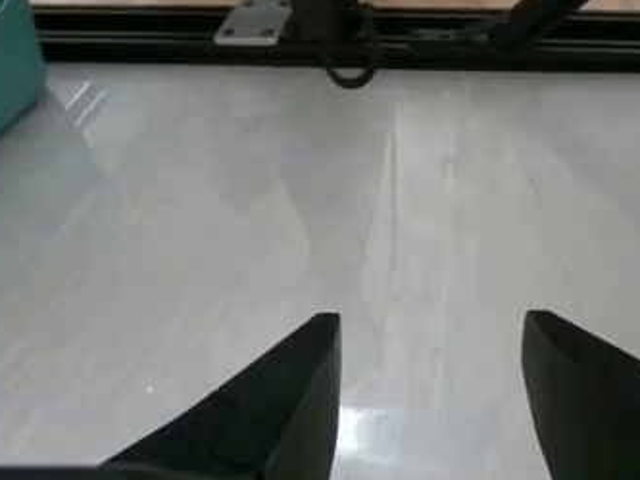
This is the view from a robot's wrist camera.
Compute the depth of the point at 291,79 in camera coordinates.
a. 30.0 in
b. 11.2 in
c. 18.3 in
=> c
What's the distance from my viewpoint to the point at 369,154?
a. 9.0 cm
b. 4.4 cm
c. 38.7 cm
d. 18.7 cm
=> c
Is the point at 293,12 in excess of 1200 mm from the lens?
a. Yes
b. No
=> b
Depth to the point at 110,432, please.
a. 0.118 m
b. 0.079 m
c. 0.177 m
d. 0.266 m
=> d
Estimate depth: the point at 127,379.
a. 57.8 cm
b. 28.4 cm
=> b
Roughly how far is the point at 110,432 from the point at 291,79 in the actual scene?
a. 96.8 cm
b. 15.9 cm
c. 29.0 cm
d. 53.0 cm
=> c
